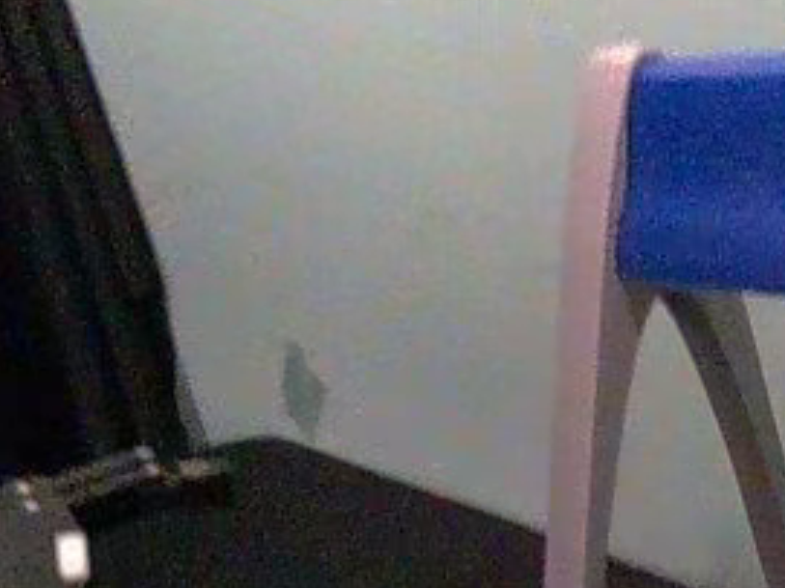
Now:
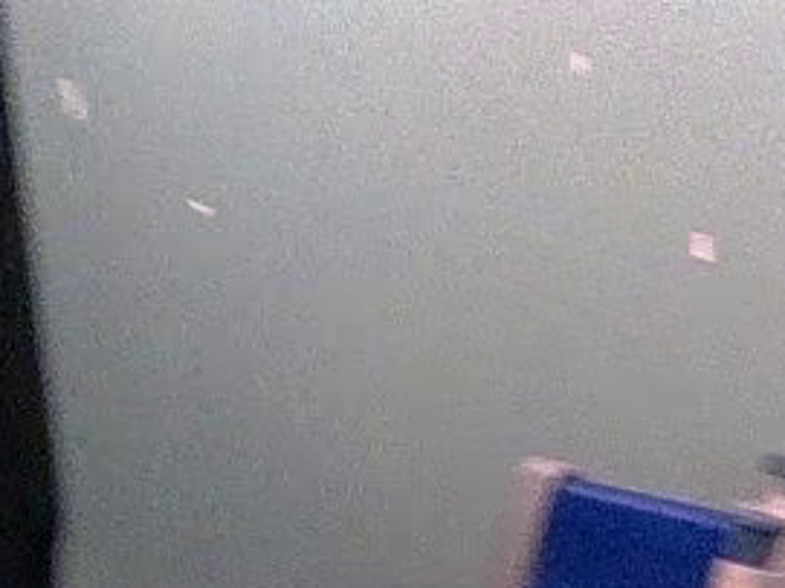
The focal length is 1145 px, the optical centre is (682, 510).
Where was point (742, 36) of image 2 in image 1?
out of view
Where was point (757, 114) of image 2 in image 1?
out of view
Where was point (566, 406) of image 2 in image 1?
[644, 19]
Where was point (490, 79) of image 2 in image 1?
out of view
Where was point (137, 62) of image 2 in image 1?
out of view
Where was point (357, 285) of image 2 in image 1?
out of view
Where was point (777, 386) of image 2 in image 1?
out of view
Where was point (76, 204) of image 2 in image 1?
out of view
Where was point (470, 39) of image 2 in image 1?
out of view
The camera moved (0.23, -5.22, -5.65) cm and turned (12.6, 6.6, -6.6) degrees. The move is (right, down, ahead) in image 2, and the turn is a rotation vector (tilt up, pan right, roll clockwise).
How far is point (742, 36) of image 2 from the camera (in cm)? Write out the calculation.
In image 1: out of view, so can't triangulate
Depth by eye: about 48.9 cm
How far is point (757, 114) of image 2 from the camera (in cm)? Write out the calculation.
In image 1: out of view, so can't triangulate
Depth by eye: about 49.0 cm
